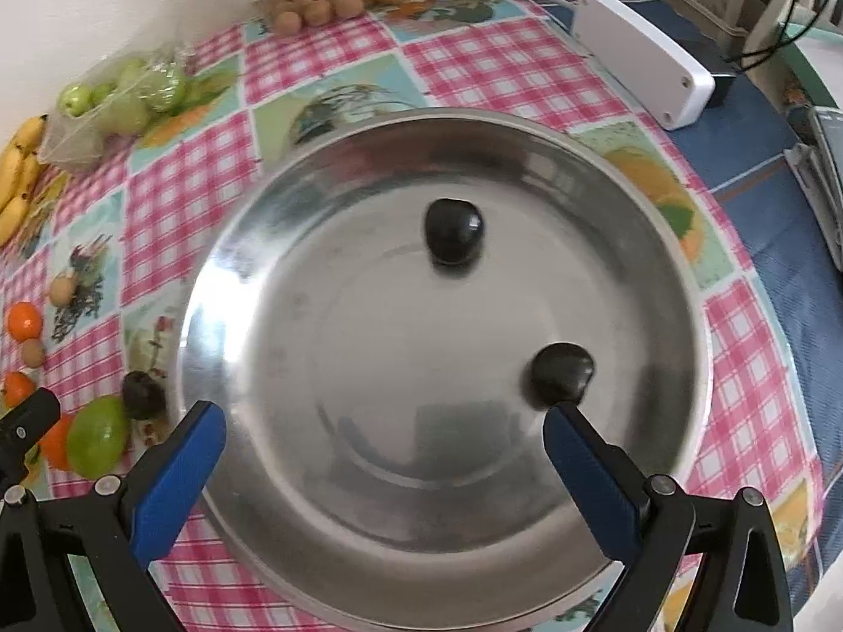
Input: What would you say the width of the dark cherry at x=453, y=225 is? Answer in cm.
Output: Something like 2.7 centimeters.
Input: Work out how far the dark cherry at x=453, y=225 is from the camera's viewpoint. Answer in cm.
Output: Around 16.2 centimeters.
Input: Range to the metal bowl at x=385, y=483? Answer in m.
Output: Depth: 0.150 meters.
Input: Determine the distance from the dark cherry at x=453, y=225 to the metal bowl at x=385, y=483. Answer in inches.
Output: Close to 4.6 inches.
